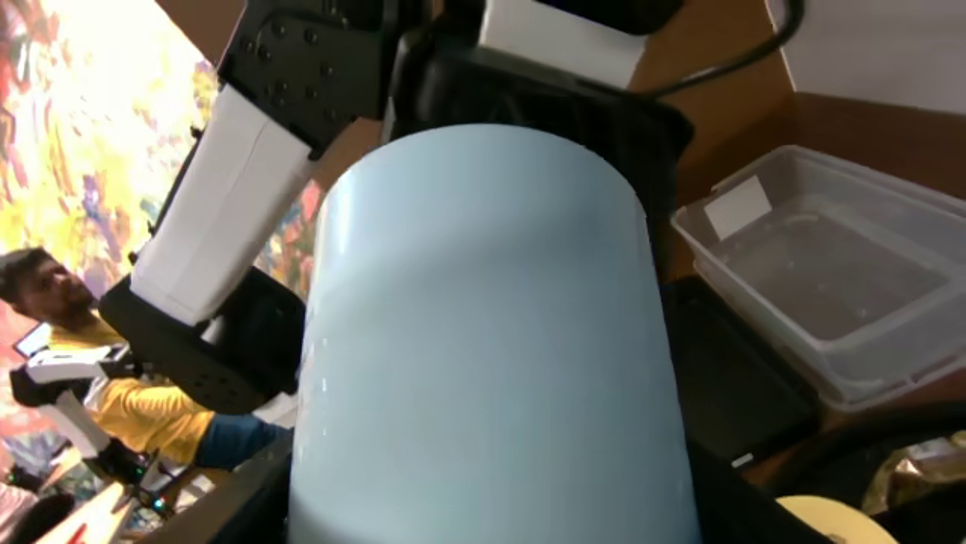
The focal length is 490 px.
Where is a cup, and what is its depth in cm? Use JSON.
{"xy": [483, 333], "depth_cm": 6.8}
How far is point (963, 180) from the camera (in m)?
0.57
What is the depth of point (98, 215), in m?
2.62
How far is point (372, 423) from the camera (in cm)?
6.7
